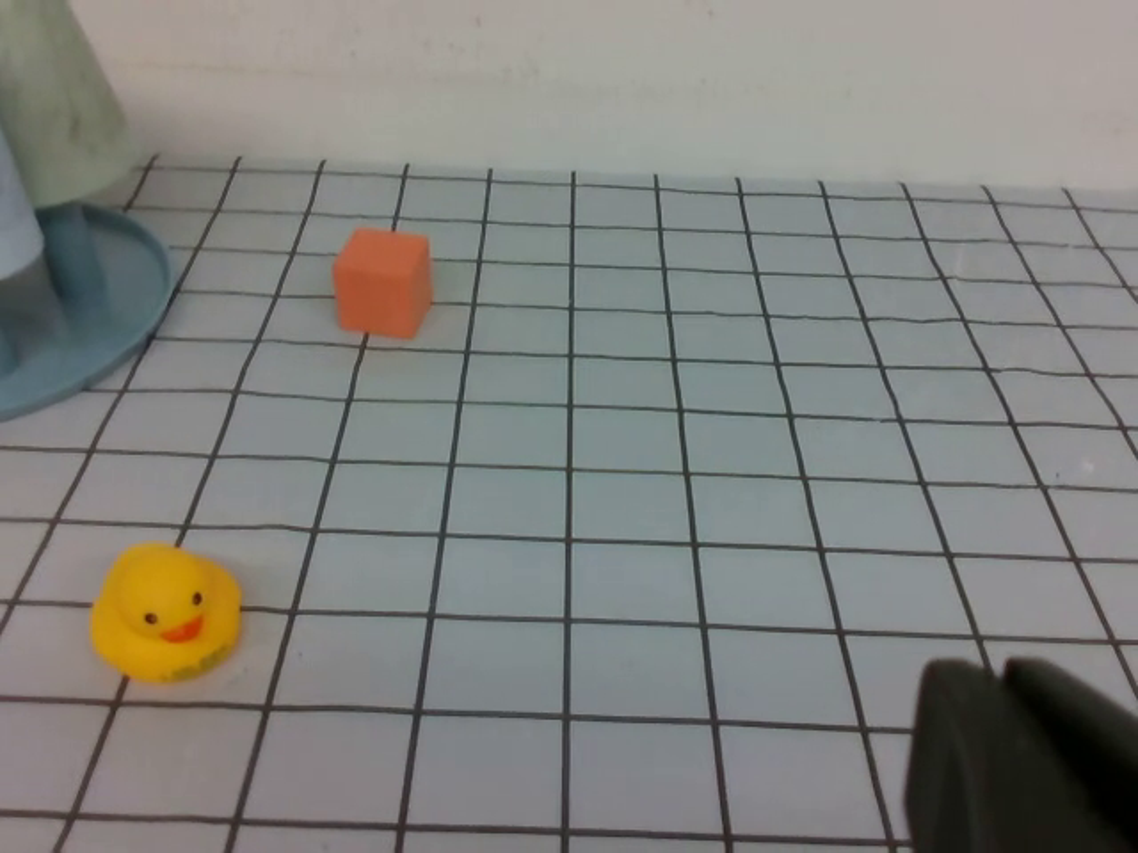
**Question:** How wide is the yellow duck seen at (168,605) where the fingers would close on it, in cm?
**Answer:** Approx. 4.4 centimeters

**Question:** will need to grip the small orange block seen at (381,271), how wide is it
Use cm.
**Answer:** Approx. 4.4 centimeters

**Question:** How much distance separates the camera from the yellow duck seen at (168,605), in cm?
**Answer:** Approx. 32.1 centimeters

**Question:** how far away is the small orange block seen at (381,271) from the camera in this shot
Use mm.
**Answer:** Approx. 459 millimeters

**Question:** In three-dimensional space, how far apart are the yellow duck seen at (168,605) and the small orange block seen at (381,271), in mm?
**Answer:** Approx. 188 millimeters

